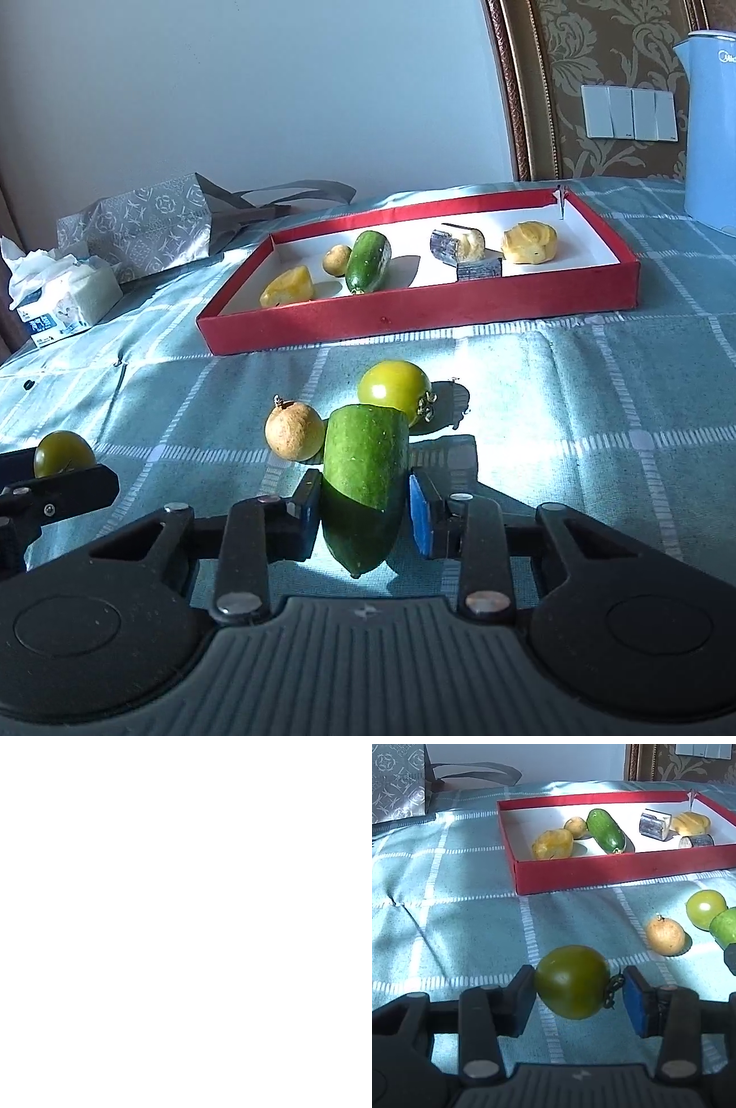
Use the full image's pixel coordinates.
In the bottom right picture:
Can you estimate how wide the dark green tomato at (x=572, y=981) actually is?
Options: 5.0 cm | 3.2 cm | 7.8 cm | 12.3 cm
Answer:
3.2 cm
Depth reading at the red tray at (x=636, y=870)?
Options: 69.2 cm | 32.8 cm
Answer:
32.8 cm
